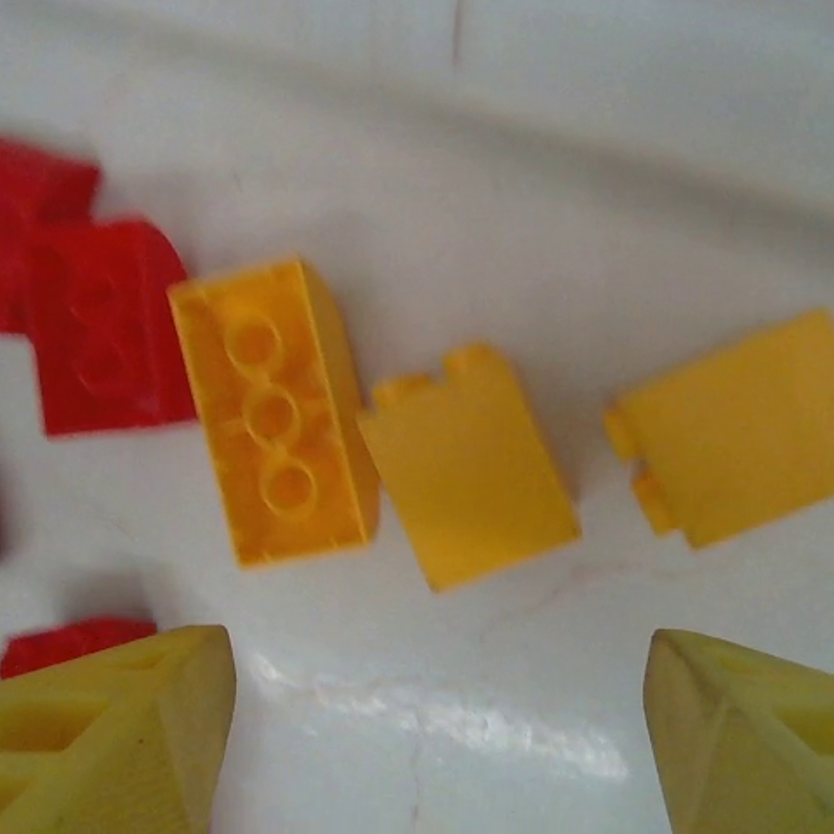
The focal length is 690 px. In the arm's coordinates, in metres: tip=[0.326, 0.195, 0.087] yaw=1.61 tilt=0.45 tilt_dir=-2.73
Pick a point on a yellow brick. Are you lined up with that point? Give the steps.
Yellow brick: pixel (475, 487)
Spot straight below the gripper: (475, 581)
Error right in the picture ≈ 0.000 m
Error up in the picture ≈ 0.018 m
Picture right, in the arm's axes = (cos(yaw), sin(yaw)) = (cos(1.61), sin(1.61)) = (-0.039, 0.999)
Picture up, in the arm's axes = (-sin(yaw), cos(yaw)) = (-0.999, -0.039)
Move = error right · picture right + error up · picture up = 0.000 · (-0.039, 0.999) + 0.018 · (-0.999, -0.039) = (-0.018, -0.001) m
New position = tip + move = (0.326, 0.195) + (-0.018, -0.001) = (0.308, 0.194) m
Length of the move = √((-0.018)² + (-0.001)²) = 0.018 m
Lined up (within 0.02 m)? 0.018 < 0.02, so yes
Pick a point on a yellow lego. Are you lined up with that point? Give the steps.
Yellow lego: pixel (760, 430)
Spot straight below the gripper: (475, 581)
Error right in the picture ≈ 0.051 m
Error up in the picture ≈ 0.030 m
Picture right, in the arm's axes = (cos(yaw), sin(yaw)) = (cos(1.61), sin(1.61)) = (-0.039, 0.999)
Picture up, in the arm's axes = (-sin(yaw), cos(yaw)) = (-0.999, -0.039)
Move = error right · picture right + error up · picture up = 0.051 · (-0.039, 0.999) + 0.030 · (-0.999, -0.039) = (-0.032, 0.050) m
New position = tip + move = (0.326, 0.195) + (-0.032, 0.050) = (0.294, 0.245) m
Length of the move = √((-0.032)² + 0.050²) = 0.059 m
Lined up (within 0.02 m)? 0.059 ≥ 0.02, so no
